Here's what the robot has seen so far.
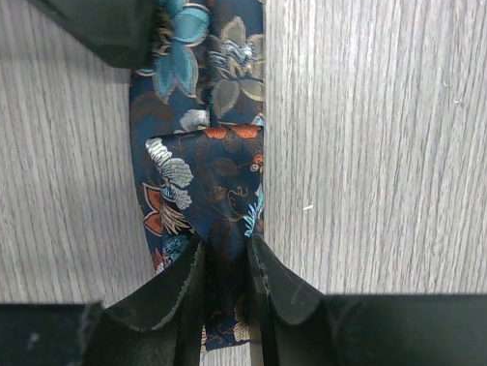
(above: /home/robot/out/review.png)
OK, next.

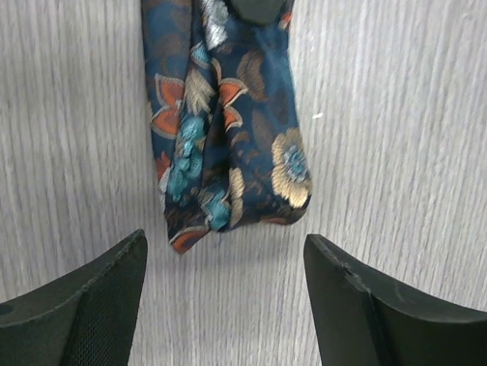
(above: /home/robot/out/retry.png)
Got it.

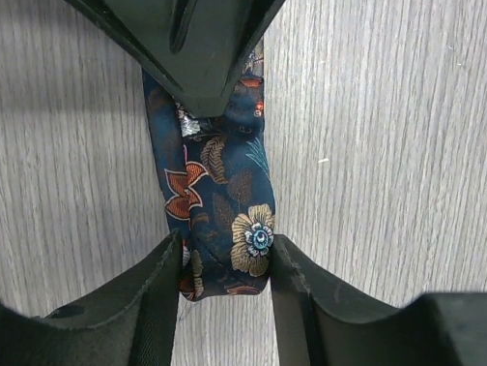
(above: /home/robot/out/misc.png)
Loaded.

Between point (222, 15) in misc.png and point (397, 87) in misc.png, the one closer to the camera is point (222, 15) in misc.png.
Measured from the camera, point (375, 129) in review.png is 148 millimeters away.
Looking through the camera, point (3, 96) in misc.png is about 150 millimeters away.
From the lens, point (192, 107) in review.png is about 127 millimeters away.
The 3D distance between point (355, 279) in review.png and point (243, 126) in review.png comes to 89 millimeters.
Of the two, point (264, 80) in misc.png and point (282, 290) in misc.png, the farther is point (264, 80) in misc.png.
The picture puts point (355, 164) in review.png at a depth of 152 millimeters.
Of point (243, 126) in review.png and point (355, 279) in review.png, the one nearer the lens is point (243, 126) in review.png.
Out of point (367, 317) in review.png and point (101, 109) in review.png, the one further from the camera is point (101, 109) in review.png.
